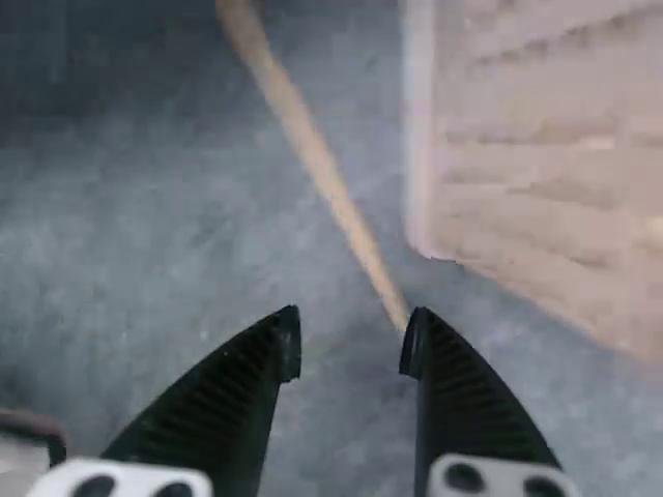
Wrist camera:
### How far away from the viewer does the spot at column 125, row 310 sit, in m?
0.208 m.

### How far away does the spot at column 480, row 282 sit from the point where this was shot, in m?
0.259 m.

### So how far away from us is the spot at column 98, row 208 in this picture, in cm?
19.7 cm.

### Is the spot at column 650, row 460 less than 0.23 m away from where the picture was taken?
No.

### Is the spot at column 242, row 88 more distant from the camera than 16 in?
No.

